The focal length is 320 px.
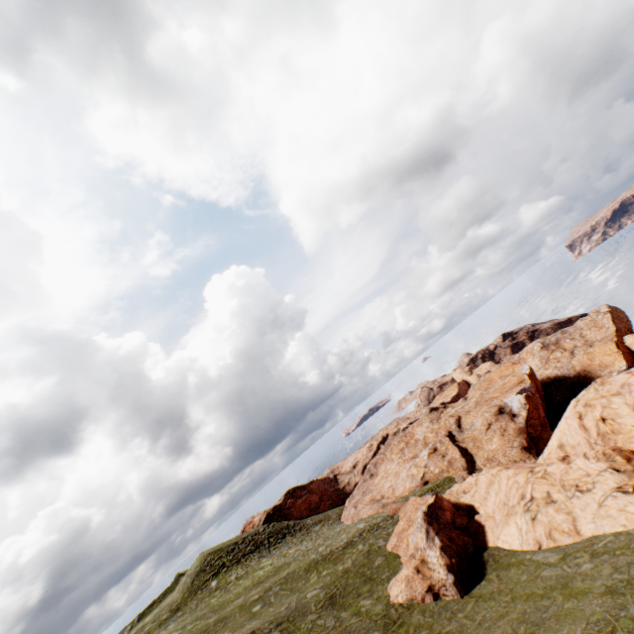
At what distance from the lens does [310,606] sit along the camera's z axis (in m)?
21.7

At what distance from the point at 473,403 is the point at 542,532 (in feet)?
125

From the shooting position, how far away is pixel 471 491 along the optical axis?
2877 centimetres

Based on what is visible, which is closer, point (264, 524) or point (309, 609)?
point (309, 609)

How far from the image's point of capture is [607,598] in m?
11.2

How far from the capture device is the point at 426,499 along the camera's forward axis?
2934 centimetres

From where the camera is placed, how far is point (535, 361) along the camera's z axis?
2638 inches

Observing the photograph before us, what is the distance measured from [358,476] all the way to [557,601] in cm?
6657

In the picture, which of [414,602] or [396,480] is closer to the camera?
[414,602]

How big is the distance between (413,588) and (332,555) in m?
14.8

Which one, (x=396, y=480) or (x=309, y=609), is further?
(x=396, y=480)

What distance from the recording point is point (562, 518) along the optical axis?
17.9m

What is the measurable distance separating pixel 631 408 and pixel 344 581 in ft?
79.2

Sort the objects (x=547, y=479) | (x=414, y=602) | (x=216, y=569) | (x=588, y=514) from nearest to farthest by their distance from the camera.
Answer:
(x=588, y=514) < (x=414, y=602) < (x=547, y=479) < (x=216, y=569)

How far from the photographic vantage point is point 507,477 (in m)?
24.2

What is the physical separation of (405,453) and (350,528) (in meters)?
25.5

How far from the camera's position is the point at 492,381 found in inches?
2169

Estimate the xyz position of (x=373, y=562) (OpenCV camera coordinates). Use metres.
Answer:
(4.58, 19.71, 25.48)

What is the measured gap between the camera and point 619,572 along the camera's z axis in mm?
12258

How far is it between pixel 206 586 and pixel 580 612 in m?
46.6

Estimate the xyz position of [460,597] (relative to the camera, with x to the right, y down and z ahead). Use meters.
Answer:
(7.68, 15.06, 17.00)

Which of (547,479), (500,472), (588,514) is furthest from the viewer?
(500,472)

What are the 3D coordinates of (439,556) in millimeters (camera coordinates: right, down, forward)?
(7568, 14799, 19609)
